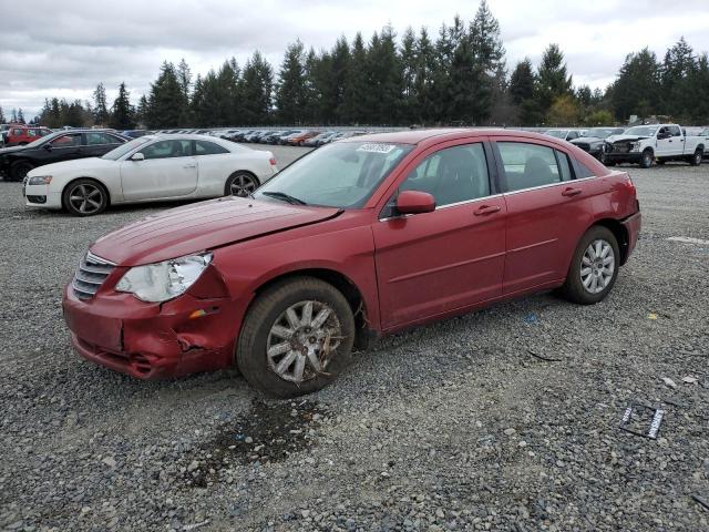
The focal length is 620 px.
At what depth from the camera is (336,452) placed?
10.4 ft

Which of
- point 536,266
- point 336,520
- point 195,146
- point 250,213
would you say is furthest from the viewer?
point 195,146

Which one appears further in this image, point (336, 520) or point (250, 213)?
point (250, 213)

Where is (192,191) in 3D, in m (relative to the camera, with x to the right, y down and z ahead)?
(-3.08, -1.42, 11.70)

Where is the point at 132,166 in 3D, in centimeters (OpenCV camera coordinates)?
(-406, -181, 1127)

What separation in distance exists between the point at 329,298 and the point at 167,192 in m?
8.60

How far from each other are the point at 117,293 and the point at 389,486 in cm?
184

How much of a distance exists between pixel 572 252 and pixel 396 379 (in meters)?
2.07

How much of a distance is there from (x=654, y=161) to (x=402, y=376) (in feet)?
78.9

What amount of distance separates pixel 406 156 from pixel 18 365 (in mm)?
3056

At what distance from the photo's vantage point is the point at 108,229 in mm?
9695

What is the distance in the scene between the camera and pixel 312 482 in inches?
115

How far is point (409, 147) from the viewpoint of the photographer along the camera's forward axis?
14.4 feet

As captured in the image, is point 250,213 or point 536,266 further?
point 536,266

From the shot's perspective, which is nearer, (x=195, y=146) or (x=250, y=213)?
(x=250, y=213)

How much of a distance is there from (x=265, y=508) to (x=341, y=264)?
1.51 meters

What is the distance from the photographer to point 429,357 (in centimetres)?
433

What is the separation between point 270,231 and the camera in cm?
364

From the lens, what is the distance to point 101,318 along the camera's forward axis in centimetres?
343

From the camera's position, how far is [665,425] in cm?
336

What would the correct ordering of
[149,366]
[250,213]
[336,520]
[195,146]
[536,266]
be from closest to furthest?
[336,520], [149,366], [250,213], [536,266], [195,146]

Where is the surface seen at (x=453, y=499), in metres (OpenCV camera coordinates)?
(0.44, 1.05, 2.76)

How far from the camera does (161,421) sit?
11.5ft
